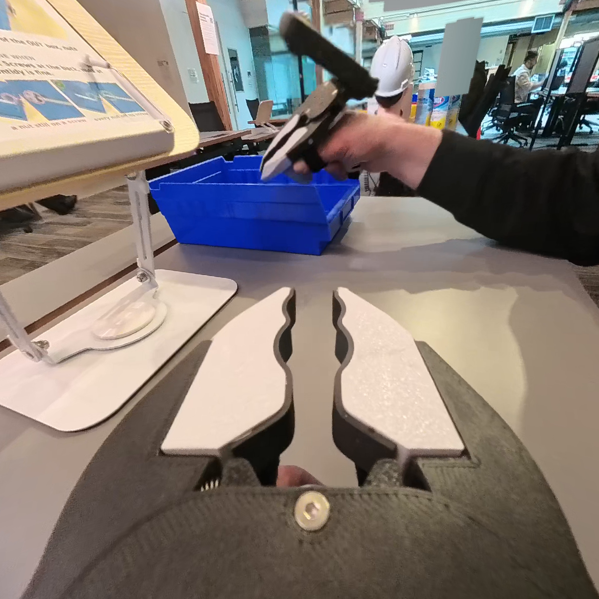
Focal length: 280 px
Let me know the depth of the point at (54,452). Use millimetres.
around 209 mm
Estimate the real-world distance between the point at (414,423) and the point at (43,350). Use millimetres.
around 335 mm
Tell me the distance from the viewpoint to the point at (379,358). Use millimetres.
around 85 mm
